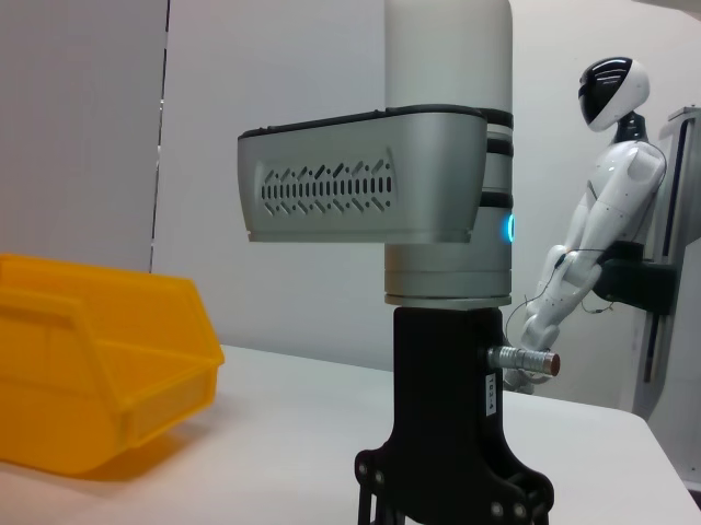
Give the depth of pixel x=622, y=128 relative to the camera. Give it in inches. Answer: Approximately 75.6 inches.
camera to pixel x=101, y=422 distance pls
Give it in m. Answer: Approximately 0.422 metres.
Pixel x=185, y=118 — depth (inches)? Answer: Approximately 34.0 inches.
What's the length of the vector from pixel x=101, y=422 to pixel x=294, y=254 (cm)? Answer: Approximately 44.8 centimetres.
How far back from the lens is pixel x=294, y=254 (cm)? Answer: Approximately 84.6 centimetres.
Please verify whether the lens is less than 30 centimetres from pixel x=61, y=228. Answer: No.
